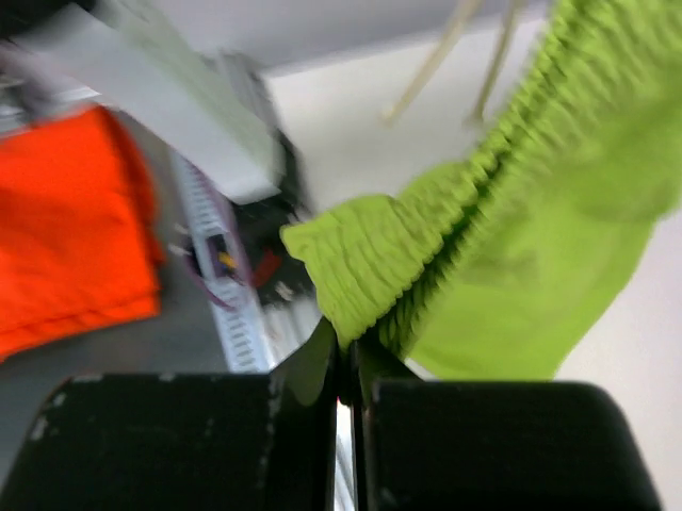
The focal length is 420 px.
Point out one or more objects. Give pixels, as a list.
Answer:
- green shorts (427, 245)

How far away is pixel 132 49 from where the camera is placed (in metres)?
0.228

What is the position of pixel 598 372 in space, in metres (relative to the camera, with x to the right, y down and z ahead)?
(0.294, 0.134, 0.483)

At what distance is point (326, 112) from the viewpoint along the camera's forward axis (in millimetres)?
607

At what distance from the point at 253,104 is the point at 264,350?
0.350m

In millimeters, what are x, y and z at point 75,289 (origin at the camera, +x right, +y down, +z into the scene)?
(-278, 31, 418)

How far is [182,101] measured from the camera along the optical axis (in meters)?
0.271

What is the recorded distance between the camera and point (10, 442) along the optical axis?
1.423 feet

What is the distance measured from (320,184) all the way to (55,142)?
1.013 feet

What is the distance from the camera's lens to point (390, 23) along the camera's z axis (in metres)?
0.666

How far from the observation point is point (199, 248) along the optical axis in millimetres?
503

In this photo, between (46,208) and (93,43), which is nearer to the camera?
(93,43)

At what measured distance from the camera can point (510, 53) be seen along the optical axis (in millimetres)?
661

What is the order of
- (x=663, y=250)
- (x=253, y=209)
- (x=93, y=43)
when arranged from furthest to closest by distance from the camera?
(x=663, y=250)
(x=253, y=209)
(x=93, y=43)

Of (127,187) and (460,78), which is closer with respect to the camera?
(127,187)

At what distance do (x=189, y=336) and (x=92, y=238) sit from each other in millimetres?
149

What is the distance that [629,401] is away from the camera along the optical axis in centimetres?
47.2

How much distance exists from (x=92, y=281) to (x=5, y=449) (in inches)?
8.06
